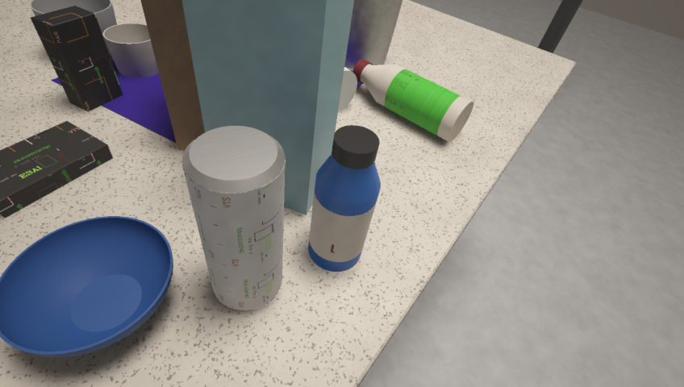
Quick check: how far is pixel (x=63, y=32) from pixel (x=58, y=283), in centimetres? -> 24.9
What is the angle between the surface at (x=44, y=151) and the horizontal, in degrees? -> 0
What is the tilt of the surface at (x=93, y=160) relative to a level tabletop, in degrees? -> 90
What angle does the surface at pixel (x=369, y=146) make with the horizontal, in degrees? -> 0
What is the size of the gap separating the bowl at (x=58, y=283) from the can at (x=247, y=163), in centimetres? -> 2.2
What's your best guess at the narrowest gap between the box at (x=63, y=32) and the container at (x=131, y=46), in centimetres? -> 2.9
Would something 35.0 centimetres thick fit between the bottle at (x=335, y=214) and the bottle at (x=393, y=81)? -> no
